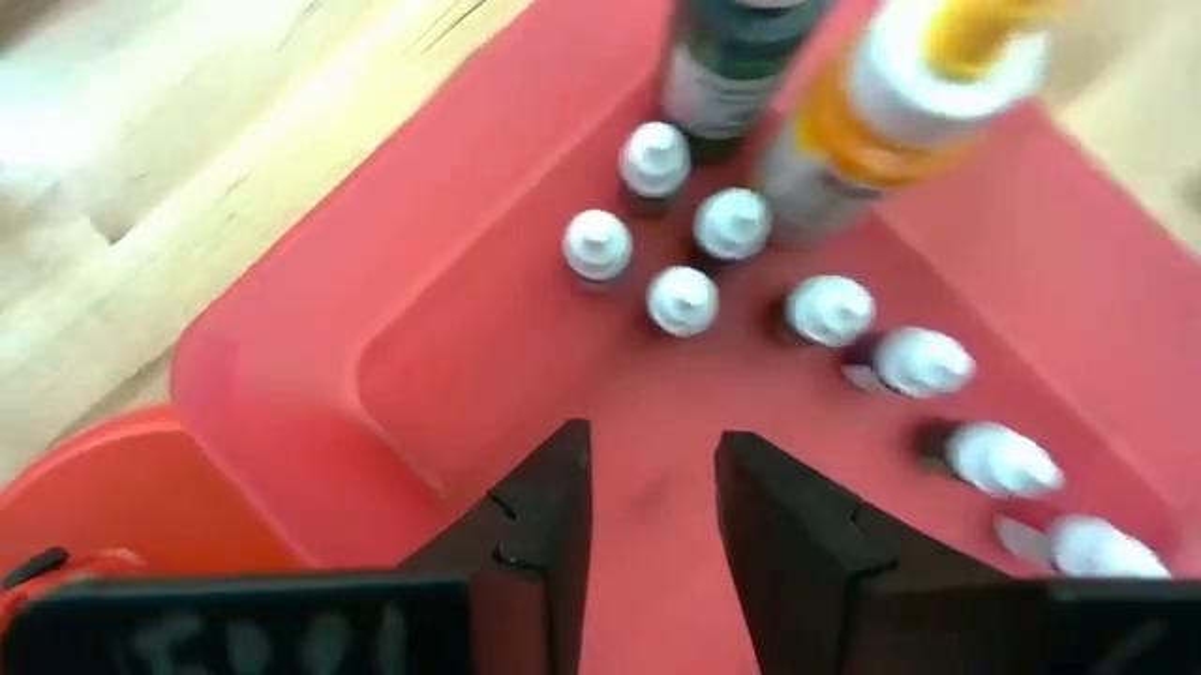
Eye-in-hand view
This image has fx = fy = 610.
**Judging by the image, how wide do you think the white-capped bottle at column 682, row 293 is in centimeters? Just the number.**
1.9

